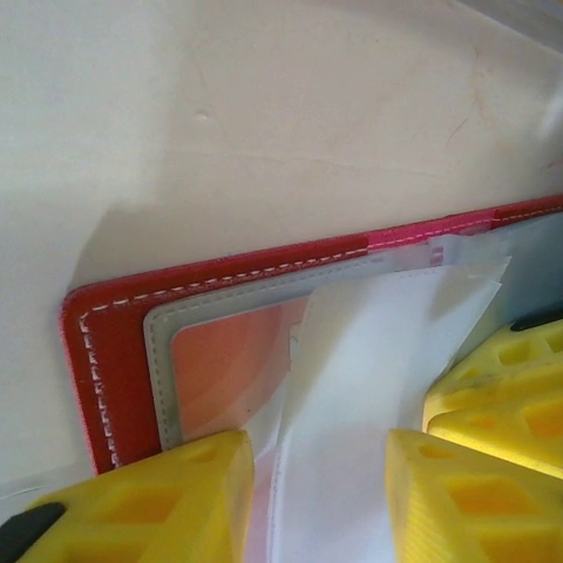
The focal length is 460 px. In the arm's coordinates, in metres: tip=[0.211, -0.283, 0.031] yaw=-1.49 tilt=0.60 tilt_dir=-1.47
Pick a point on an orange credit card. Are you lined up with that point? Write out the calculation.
Orange credit card: at (221, 370)
Spot straight below the gripper: (288, 422)
Offset right in the image ≈ -0.013 m
Offset up in the image ≈ 0.020 m
Image right, in the arm's axes = (cos(yaw), sin(yaw)) = (cos(-1.49), sin(-1.49)) = (0.081, -0.997)
Image up, in the arm's axes = (-sin(yaw), cos(yaw)) = (0.997, 0.081)
Move = offset right × image right + offset up × image up = -0.013 × (0.081, -0.997) + 0.020 × (0.997, 0.081) = (0.019, 0.015) m
Goal = tip + move = (0.211, -0.283) + (0.019, 0.015) = (0.230, -0.268) m
Length of the move = √(0.019² + 0.015²) = 0.024 m
Lined up (within 0.02 m)? 0.024 ≥ 0.02, so no
